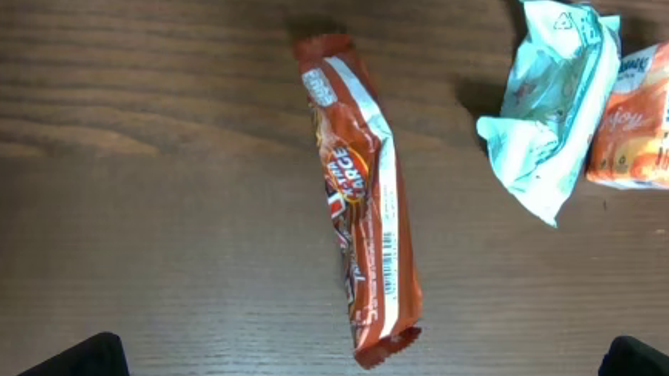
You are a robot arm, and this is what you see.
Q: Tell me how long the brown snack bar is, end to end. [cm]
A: 17 cm
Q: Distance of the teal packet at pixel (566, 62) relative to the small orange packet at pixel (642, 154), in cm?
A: 6 cm
